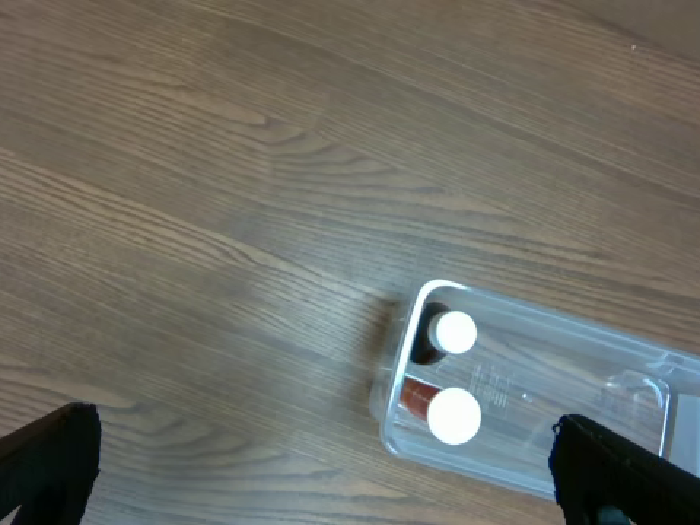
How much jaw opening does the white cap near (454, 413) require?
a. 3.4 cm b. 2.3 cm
a
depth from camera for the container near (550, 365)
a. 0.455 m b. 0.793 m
a
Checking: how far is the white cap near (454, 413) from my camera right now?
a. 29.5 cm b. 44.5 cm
a
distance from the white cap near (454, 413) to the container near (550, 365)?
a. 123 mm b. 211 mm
b
